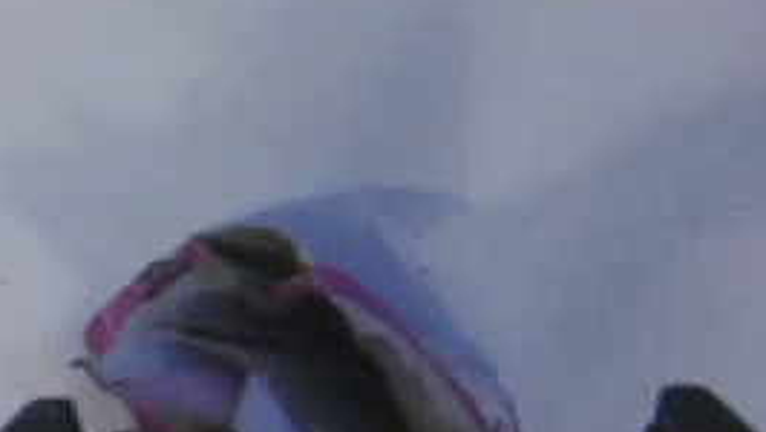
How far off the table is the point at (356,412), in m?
0.023
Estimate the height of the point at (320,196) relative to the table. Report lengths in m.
0.000
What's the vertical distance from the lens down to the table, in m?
0.131
